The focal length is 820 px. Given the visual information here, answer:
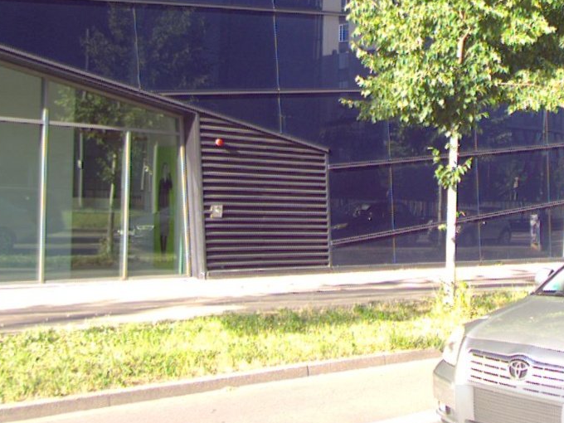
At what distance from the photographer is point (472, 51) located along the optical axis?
10.7m

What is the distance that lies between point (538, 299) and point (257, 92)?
30.9 ft

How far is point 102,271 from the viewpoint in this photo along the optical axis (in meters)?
13.9

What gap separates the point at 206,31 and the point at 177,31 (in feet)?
1.79

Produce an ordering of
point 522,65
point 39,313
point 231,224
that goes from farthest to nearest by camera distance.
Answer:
point 231,224 > point 522,65 > point 39,313

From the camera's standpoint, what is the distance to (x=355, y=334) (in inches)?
350

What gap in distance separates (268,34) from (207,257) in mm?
3799

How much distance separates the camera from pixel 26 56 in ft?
37.9

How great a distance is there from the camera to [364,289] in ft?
41.2

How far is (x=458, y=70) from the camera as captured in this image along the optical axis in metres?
10.6

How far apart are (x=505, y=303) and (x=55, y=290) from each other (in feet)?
24.9

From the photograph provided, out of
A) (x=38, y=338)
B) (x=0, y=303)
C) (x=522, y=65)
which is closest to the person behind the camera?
(x=38, y=338)

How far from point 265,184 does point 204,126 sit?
4.96 feet

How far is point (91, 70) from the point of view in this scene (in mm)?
12071

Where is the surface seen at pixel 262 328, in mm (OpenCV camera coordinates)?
(-206, 1226, 8988)

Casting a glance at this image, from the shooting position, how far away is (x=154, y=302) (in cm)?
1065

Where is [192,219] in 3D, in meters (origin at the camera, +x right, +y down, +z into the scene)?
(-1.46, 0.12, 13.59)

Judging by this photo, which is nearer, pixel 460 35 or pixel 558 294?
pixel 558 294

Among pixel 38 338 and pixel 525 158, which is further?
pixel 525 158

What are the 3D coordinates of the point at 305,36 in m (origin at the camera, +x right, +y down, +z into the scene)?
(0.43, -3.00, 14.60)

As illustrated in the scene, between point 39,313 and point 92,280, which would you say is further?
point 92,280

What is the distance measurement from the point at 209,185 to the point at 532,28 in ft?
19.0

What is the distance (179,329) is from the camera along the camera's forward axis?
28.7 feet
